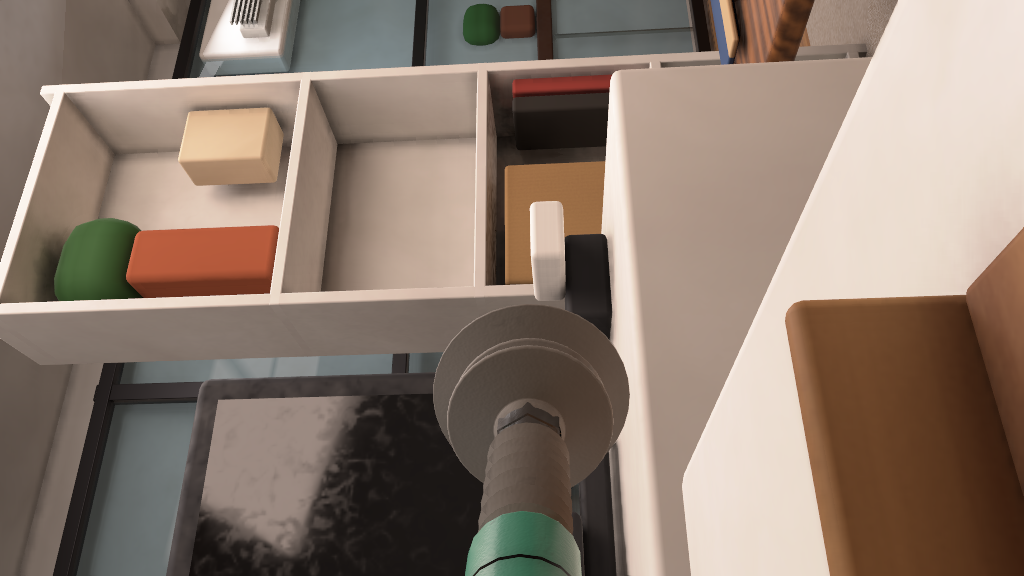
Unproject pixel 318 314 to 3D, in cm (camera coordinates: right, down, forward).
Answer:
(-44.2, 6.0, 188.3)

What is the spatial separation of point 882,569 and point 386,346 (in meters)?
1.948

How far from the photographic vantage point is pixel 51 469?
11.082ft

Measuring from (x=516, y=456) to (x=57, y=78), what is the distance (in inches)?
159.10

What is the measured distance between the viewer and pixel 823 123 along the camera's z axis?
1.061m

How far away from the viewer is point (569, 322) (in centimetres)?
18.1

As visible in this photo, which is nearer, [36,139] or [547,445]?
[547,445]

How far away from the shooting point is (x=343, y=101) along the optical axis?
87.13 inches

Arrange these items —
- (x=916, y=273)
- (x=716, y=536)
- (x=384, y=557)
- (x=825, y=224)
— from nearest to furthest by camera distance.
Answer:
(x=916, y=273)
(x=825, y=224)
(x=716, y=536)
(x=384, y=557)

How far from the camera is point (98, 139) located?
232.9cm

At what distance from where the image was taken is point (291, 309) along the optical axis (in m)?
1.859

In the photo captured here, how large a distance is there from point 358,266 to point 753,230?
4.518 feet

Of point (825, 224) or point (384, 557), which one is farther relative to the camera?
point (384, 557)

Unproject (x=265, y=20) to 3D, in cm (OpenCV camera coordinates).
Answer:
(-124.9, -135.5, 418.0)

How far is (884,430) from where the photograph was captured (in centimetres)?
14.8

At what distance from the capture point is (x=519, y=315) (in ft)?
0.595

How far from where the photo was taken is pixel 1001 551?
137 mm

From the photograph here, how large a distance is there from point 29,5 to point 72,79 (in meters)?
0.368

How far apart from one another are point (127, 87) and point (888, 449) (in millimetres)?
2357

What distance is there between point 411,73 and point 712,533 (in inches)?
72.19

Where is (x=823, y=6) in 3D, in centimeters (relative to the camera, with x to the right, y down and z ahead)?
(89.8, -81.1, 237.8)

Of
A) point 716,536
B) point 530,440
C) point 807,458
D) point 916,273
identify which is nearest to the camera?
point 530,440
